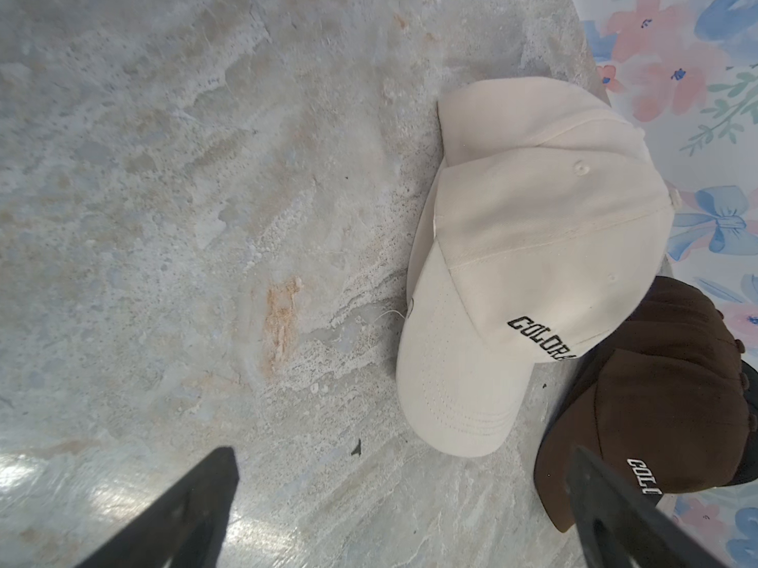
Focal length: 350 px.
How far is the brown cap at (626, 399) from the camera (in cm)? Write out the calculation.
Physical size: about 20.6 cm
Endpoints: (558, 419), (741, 366)
Apparent size = sqrt((741 - 558)^2 + (419 - 366)^2) = 191 px
Depth = focal length * physical size / apparent size = 350 * 20.6 / 191 = 37.7 cm
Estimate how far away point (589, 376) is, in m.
0.397
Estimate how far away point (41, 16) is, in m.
0.141
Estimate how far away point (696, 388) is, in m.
0.349
